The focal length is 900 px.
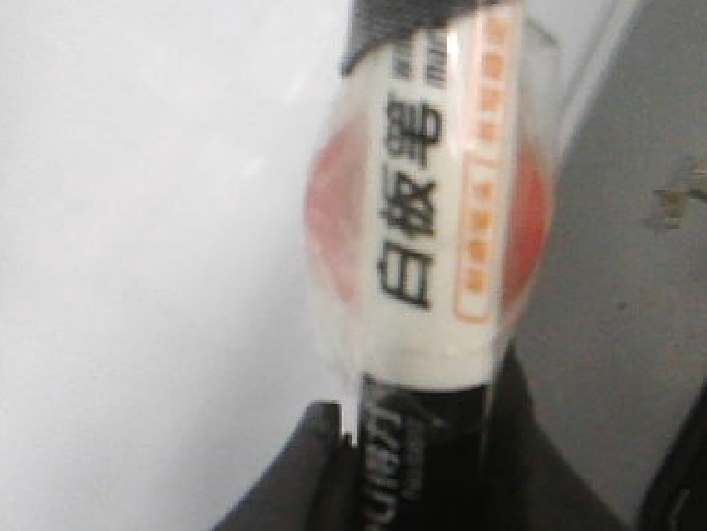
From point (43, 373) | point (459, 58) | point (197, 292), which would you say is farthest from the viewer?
point (197, 292)

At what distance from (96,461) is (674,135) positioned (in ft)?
2.885

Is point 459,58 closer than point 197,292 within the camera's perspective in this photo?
Yes

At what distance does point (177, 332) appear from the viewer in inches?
12.23

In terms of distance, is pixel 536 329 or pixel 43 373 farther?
pixel 536 329

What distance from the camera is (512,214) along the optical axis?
0.100m

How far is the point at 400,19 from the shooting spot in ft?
0.310

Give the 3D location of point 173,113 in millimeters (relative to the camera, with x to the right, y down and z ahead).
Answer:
(-55, -47, 282)

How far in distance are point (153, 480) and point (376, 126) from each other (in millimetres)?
256

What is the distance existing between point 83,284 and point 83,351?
0.074ft

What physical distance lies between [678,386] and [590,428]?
0.360 ft

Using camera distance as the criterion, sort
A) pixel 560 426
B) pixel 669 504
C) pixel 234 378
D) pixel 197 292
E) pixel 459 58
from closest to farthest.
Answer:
pixel 459 58 < pixel 197 292 < pixel 234 378 < pixel 669 504 < pixel 560 426

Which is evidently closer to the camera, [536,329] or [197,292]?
[197,292]

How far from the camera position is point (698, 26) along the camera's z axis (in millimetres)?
1037

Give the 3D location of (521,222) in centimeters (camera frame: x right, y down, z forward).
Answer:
(1.9, -0.5, 10.3)

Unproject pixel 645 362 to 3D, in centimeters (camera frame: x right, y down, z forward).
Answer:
(33.2, 11.0, 100.7)

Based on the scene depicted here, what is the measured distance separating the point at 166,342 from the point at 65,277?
43 mm

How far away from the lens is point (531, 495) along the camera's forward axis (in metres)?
0.093

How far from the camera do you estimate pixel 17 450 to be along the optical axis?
0.292 meters

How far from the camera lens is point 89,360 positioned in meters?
0.295

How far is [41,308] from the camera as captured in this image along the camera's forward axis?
0.280 metres

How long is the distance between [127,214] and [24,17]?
0.211 feet

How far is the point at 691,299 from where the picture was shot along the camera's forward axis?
3.293ft
